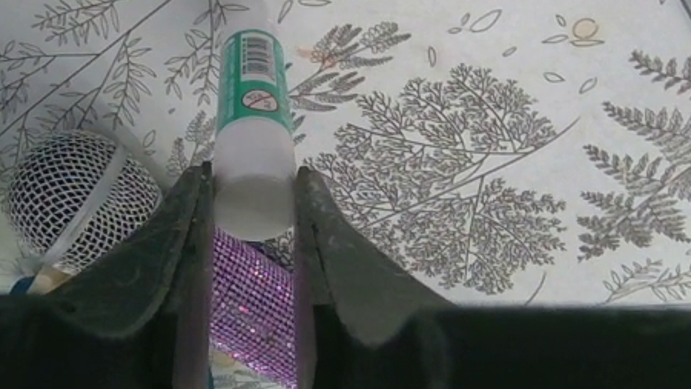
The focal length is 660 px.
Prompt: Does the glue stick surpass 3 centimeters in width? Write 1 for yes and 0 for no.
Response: 0

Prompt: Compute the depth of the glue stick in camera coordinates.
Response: About 14.2 centimeters.

